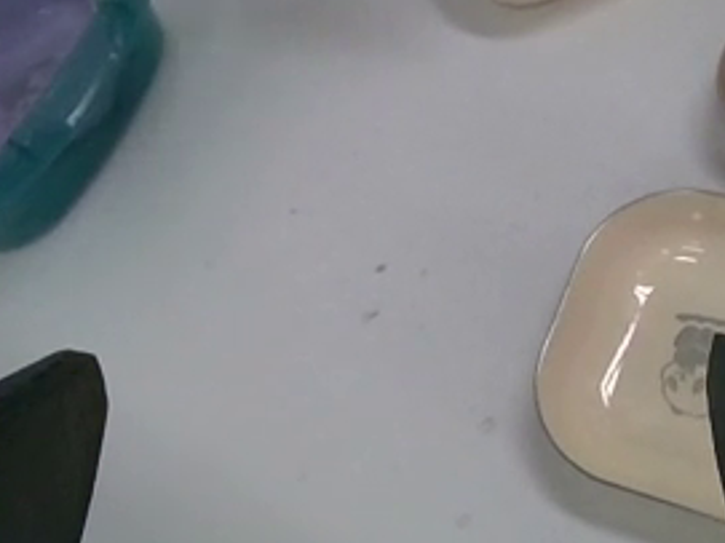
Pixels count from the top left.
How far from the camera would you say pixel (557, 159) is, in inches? 22 inches
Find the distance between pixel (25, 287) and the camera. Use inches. 25 inches
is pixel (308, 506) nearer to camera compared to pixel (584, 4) yes
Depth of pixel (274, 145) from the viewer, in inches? 25 inches
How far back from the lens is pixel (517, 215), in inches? 21 inches
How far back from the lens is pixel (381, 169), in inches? 23 inches
